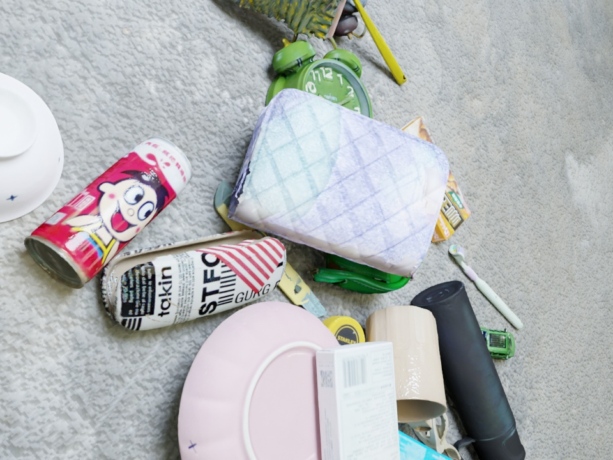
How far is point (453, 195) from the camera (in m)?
0.763
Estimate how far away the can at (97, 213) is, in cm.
46.8
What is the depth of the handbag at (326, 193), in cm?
56.9
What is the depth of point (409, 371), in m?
0.604
